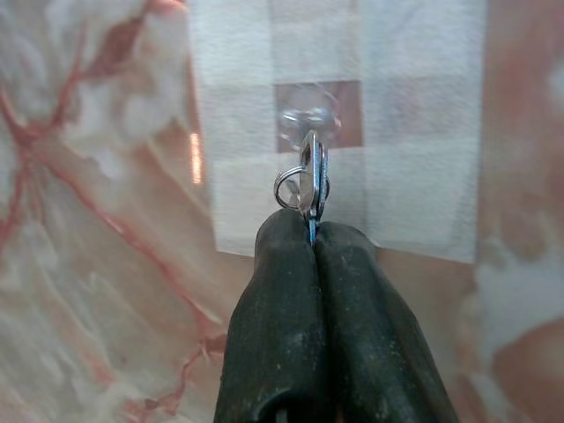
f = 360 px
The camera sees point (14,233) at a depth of 0.232 meters.
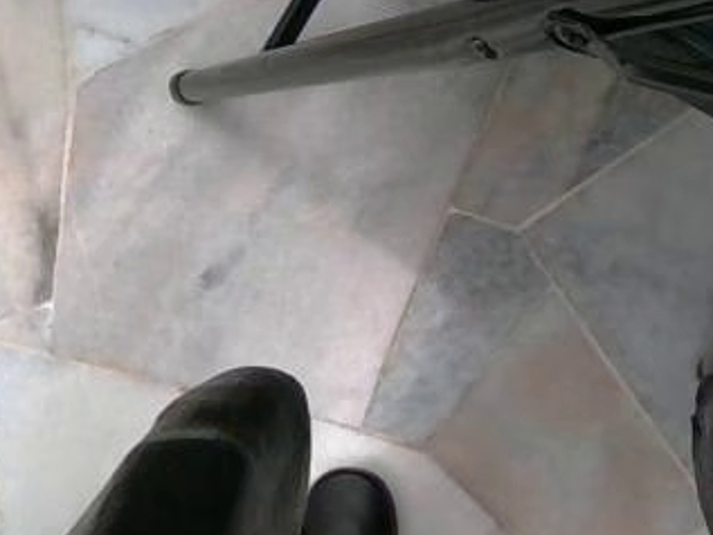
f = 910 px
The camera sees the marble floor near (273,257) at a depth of 0.673 meters.
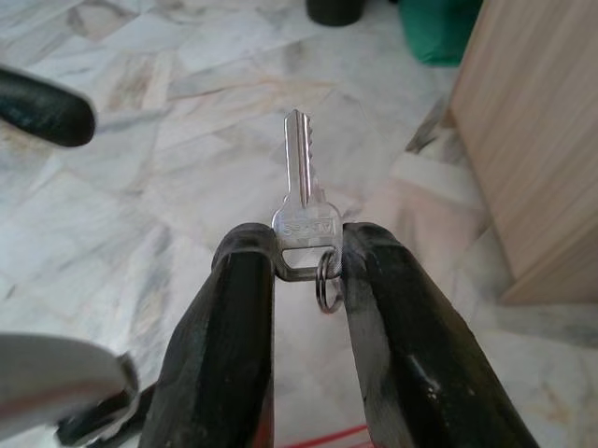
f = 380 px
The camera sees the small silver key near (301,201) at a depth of 0.109 meters.
